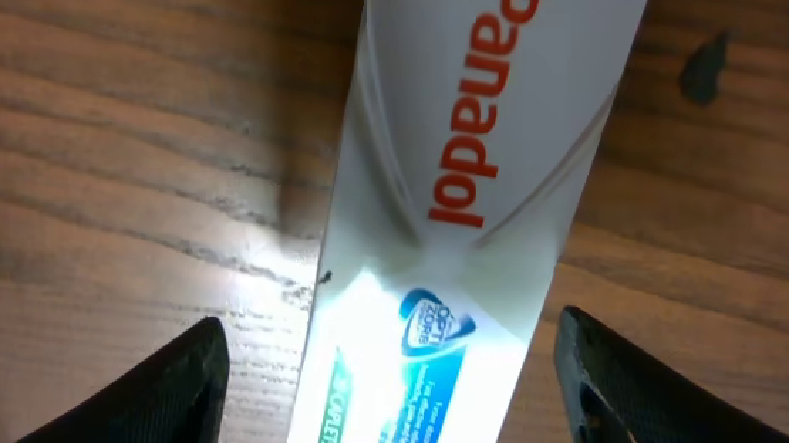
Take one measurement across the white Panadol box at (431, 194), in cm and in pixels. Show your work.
Actual span ~ 4.9 cm
Edges: (336, 178), (570, 218)
Span in the image = sqrt((570 - 336)**2 + (218 - 178)**2) = 237 px
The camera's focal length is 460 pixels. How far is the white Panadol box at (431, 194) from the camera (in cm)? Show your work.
Distance from the camera = focal length * actual span / span in the image = 460 * 4.9 / 237 = 9.5 cm
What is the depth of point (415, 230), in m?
0.094
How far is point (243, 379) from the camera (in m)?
0.136
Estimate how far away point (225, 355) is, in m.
0.097
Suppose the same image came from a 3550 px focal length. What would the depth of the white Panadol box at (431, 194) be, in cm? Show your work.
Distance from the camera = focal length * actual span / span in the image = 3550 * 4.9 / 237 = 73.4 cm
